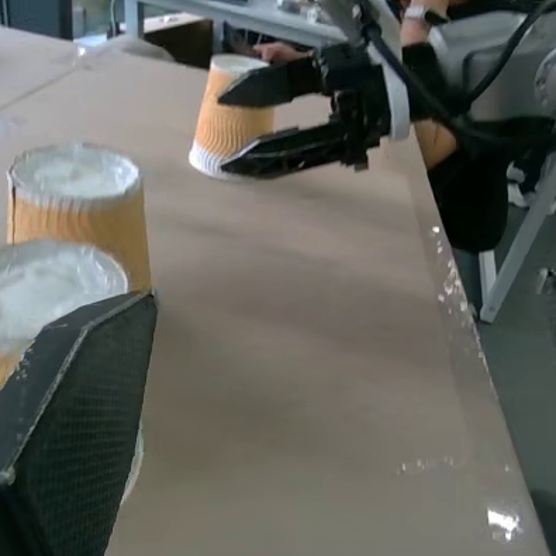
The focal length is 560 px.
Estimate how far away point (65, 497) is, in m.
0.065
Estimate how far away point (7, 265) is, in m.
0.179
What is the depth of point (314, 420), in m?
0.249
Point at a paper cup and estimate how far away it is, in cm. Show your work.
Position in the image: (71, 193)
Endpoints: (9, 216), (144, 216)
Size in pixels = 144 - 9 = 135 px
Actual size ≈ 5.5 cm
Depth = focal length × actual size / size in pixels = 560 × 5.5 / 135 = 22.8 cm
